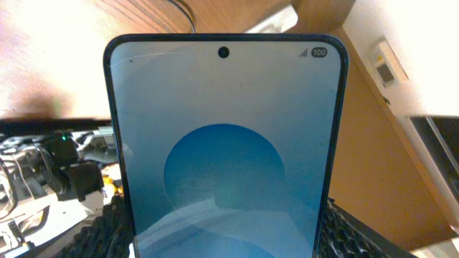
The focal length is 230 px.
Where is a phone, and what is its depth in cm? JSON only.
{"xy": [226, 99], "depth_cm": 7.5}
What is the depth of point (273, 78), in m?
0.072
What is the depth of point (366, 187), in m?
0.807
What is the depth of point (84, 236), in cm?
6.4
